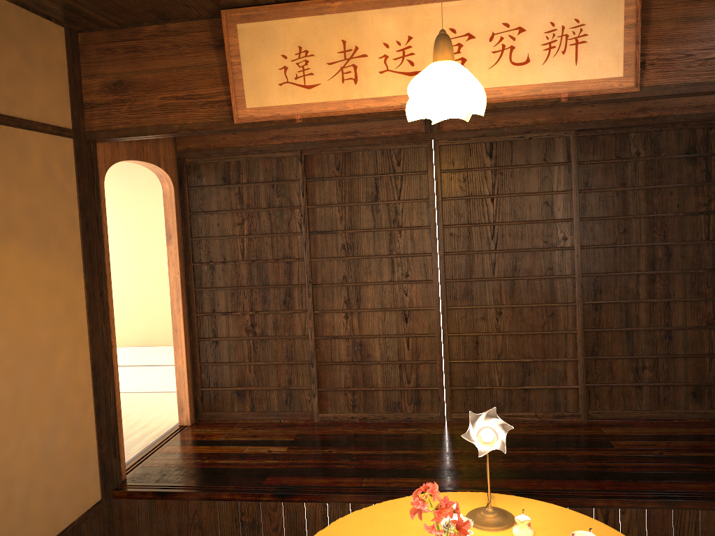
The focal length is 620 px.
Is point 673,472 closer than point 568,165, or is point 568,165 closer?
point 673,472

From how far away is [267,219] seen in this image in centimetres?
459

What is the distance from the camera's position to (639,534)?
3.12 m

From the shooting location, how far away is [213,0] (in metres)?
3.07

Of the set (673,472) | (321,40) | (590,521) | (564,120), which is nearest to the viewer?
(590,521)

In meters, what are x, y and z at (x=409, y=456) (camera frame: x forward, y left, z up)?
(3.82, -0.32, -1.28)

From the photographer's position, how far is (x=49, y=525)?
3020 millimetres

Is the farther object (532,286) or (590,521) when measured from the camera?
(532,286)

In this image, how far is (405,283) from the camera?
440cm

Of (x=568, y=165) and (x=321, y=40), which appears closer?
(x=321, y=40)

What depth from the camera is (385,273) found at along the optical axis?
4.43m

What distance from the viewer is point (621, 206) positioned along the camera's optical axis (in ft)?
13.8

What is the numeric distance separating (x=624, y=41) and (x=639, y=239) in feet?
5.52

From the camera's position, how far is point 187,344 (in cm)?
464

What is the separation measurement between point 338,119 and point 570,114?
1.80 m

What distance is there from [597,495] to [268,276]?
2607 mm

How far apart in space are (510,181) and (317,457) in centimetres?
224

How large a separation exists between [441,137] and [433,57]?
2320 mm

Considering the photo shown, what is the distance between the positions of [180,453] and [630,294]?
3.21 metres

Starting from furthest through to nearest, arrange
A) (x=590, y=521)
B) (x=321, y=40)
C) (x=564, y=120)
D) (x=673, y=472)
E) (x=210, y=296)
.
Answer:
(x=210, y=296) → (x=564, y=120) → (x=673, y=472) → (x=321, y=40) → (x=590, y=521)

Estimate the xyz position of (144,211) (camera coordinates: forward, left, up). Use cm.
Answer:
(777, 268, 48)

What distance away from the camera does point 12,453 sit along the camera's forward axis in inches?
110

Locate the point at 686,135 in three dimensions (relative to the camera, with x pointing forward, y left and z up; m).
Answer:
(4.11, -2.18, 0.76)
